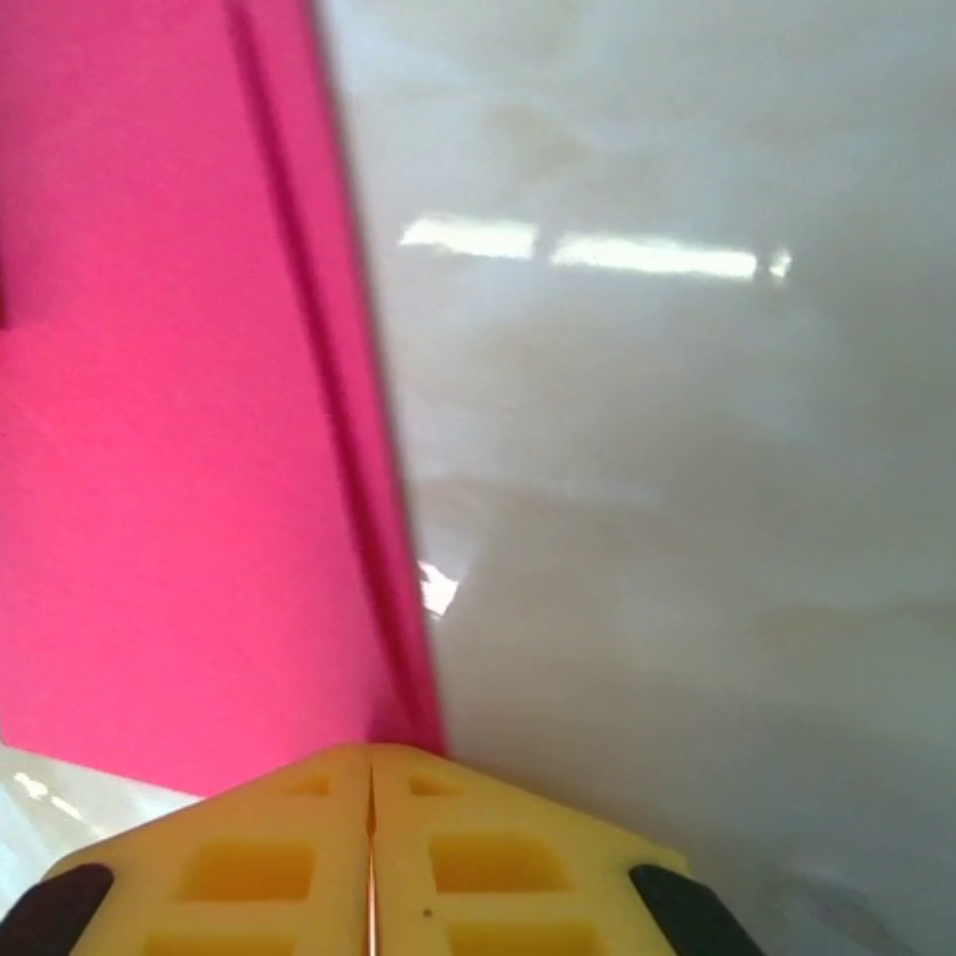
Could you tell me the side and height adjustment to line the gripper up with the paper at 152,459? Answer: Left by 2.9 cm; up by 3.2 cm.
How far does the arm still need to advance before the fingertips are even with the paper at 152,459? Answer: 2.4 cm.
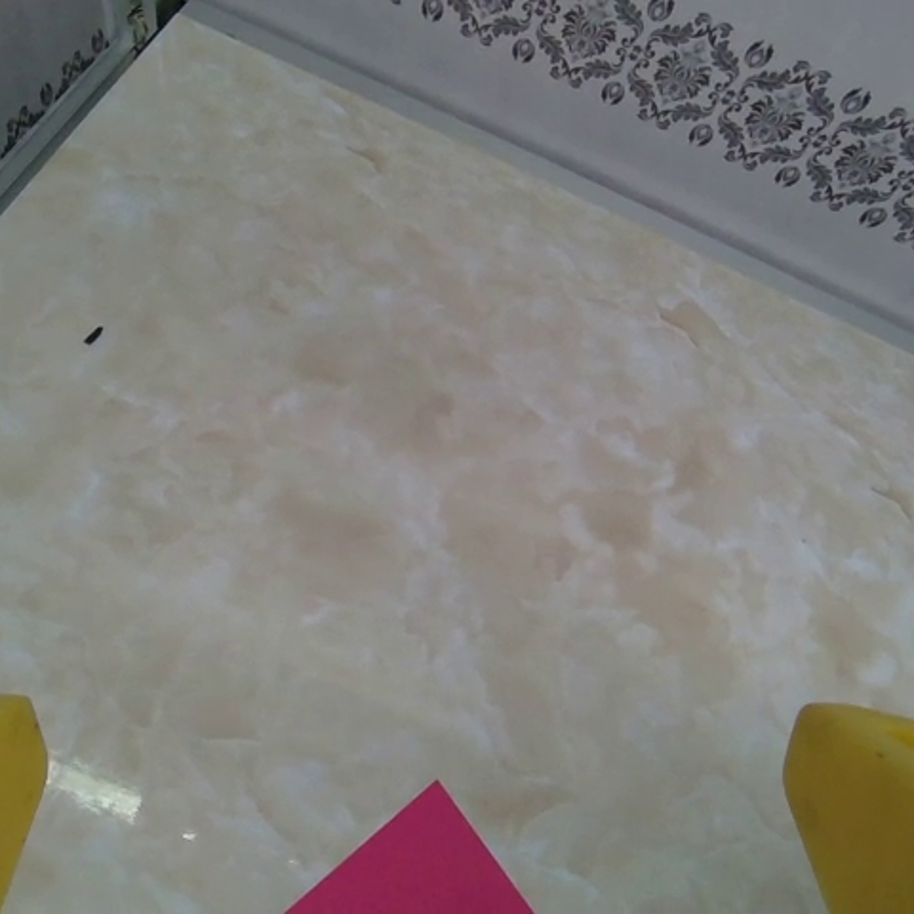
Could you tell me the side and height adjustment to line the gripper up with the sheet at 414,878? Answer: Left by 0.0 cm; down by 21.0 cm.
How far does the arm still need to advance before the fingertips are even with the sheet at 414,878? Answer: 12.7 cm.
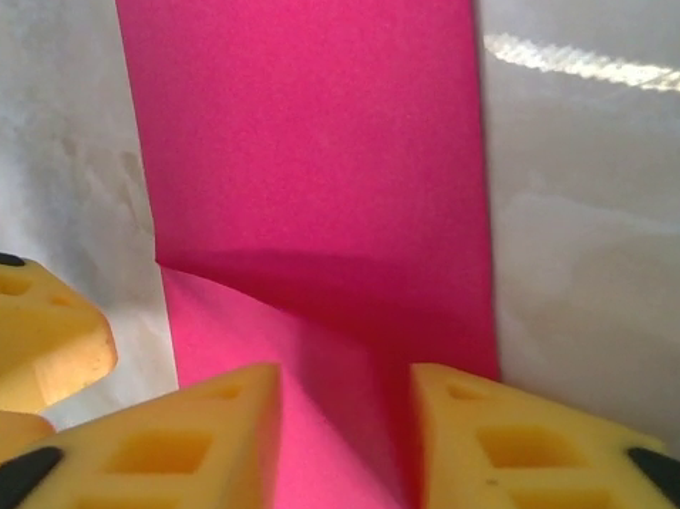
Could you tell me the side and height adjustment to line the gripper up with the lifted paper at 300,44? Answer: Left by 0.8 cm; up by 5.1 cm.
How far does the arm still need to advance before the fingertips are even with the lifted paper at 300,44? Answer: 3.0 cm.
